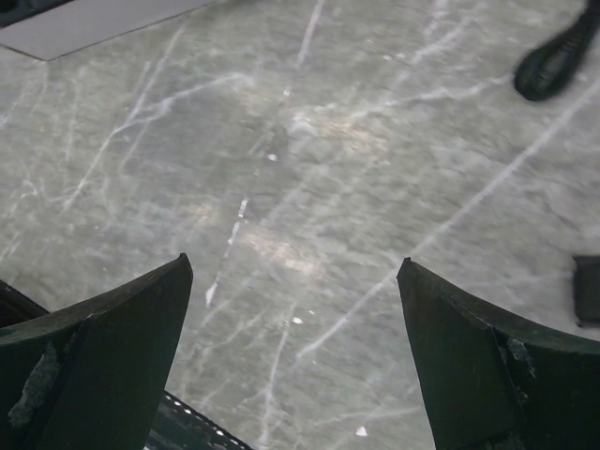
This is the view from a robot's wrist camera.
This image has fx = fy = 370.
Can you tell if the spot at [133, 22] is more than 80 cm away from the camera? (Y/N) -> N.
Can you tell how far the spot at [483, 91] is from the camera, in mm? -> About 267 mm.
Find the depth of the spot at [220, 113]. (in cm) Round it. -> About 33 cm.
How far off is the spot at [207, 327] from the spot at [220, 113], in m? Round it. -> About 0.20 m.
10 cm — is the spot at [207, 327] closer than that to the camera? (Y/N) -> N.
